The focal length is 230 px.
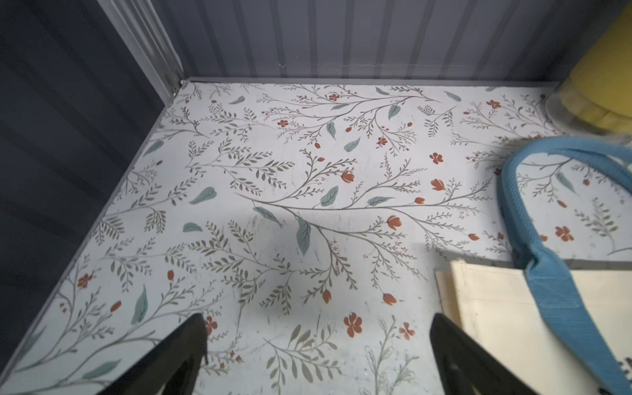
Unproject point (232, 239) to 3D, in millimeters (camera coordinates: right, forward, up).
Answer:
(-88, 240, -41)

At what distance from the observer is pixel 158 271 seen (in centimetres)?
22.6

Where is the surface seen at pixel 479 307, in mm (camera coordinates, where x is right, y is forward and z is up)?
(131, 181, -83)

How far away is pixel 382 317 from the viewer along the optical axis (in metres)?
0.199

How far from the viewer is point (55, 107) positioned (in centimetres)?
25.9

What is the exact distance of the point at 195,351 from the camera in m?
0.088

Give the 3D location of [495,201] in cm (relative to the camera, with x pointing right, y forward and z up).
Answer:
(20.1, 25.3, -0.4)

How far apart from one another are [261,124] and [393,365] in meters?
0.304

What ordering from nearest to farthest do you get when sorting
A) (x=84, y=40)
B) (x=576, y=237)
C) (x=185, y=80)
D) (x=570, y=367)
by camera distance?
(x=570, y=367) < (x=576, y=237) < (x=84, y=40) < (x=185, y=80)

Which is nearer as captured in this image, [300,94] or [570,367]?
[570,367]

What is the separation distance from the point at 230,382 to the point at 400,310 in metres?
0.151

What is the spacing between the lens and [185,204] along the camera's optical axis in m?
0.264

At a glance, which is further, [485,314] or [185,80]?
[185,80]

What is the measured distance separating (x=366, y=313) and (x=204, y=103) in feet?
1.172

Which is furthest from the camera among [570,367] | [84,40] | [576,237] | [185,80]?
[185,80]

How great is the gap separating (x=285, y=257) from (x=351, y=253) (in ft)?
0.219

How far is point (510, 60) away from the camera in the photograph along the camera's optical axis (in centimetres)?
36.5

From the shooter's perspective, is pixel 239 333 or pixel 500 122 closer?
pixel 239 333

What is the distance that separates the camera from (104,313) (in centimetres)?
20.9

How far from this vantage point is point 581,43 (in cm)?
33.4

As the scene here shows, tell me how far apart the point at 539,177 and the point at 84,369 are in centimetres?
49.0

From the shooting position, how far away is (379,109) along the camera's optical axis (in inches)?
13.21

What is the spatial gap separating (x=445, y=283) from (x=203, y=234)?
0.802 feet
